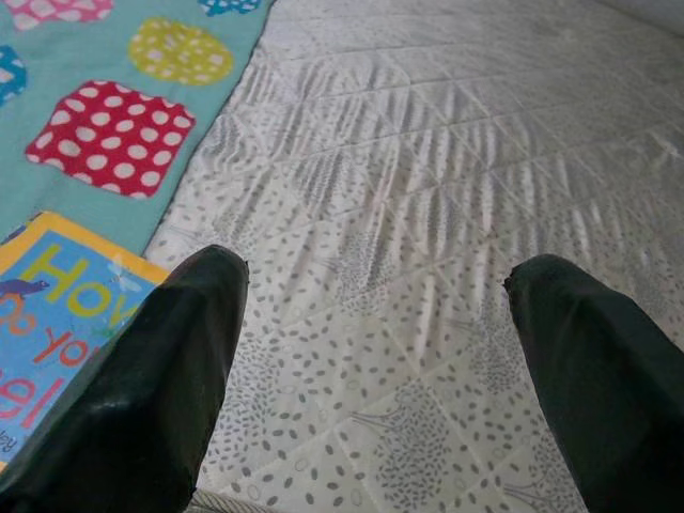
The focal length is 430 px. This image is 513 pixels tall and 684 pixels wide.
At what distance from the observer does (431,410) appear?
1.340 feet

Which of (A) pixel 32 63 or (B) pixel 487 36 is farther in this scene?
(B) pixel 487 36

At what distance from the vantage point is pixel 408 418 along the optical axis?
1.308 ft

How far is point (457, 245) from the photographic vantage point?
0.53m

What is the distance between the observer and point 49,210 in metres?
0.41

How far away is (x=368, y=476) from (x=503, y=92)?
0.68 m

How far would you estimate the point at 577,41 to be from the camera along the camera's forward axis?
1001 millimetres

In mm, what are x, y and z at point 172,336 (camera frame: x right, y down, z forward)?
(-25, 12, 64)

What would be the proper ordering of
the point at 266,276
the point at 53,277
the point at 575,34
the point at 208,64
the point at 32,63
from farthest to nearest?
the point at 575,34 > the point at 208,64 > the point at 32,63 > the point at 266,276 > the point at 53,277

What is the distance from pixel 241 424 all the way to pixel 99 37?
1.681 feet

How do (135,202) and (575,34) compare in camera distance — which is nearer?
(135,202)

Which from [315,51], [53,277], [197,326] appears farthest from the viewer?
[315,51]

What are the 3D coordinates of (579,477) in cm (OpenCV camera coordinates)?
(4.2, 3.9, 7.6)

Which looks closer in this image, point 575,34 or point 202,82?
point 202,82

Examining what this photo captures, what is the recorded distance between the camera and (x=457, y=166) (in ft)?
2.03

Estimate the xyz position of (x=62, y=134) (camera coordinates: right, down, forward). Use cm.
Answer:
(-29.1, -12.6, 45.3)

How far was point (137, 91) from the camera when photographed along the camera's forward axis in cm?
52.2

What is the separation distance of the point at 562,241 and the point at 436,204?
0.618ft

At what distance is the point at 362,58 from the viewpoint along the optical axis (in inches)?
27.78

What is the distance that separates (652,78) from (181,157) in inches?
42.42

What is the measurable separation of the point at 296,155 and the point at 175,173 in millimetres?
147

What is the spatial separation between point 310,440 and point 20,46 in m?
0.55

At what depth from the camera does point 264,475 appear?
34.5cm
